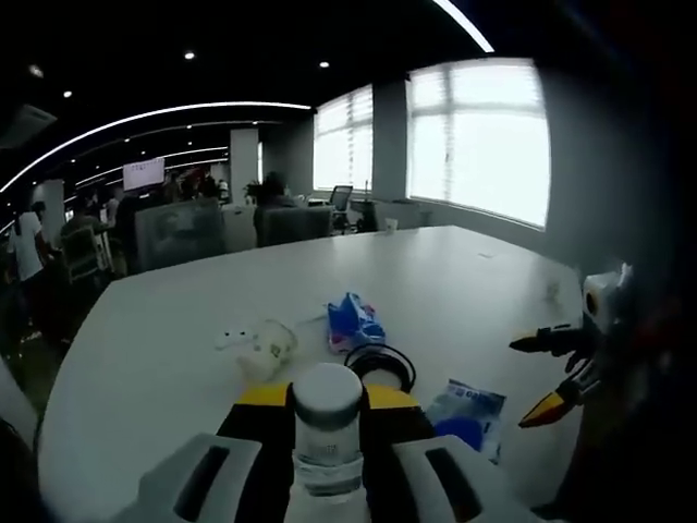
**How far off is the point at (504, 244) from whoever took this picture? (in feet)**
4

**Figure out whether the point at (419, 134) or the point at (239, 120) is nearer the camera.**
point at (419, 134)

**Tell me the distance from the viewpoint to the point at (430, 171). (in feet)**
8

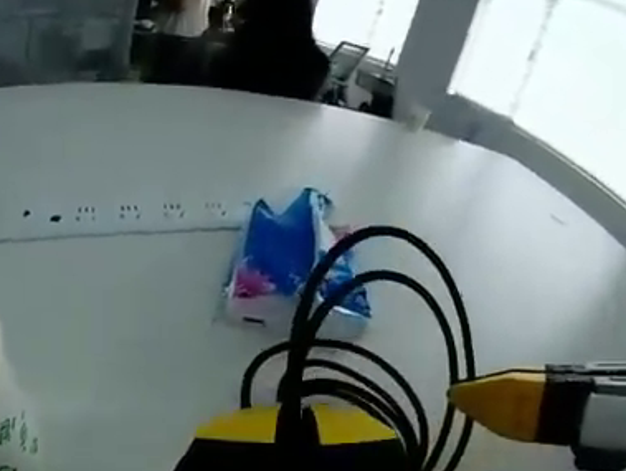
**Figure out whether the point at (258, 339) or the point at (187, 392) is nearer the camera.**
point at (187, 392)

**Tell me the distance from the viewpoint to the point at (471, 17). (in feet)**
8

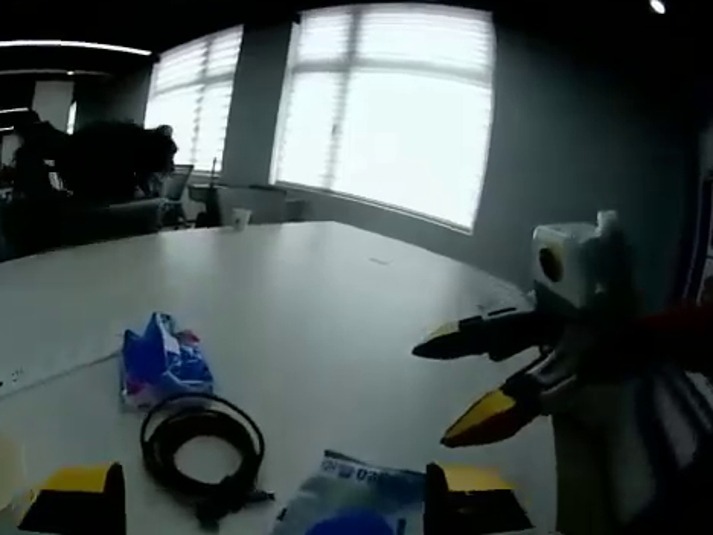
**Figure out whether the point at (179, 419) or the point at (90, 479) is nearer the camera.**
point at (90, 479)

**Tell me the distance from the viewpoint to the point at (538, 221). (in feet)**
6

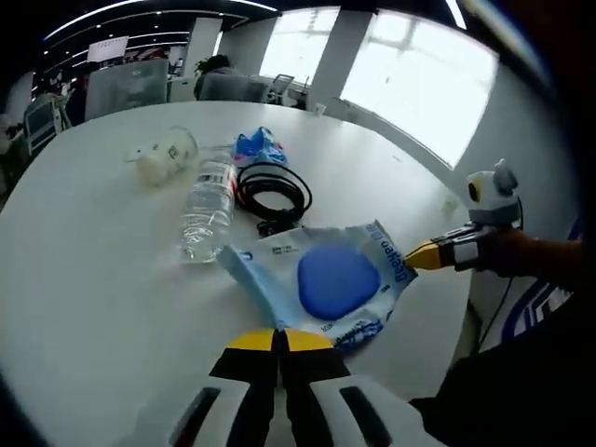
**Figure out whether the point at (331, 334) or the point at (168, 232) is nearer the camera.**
point at (331, 334)

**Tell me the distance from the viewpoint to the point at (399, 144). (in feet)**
6

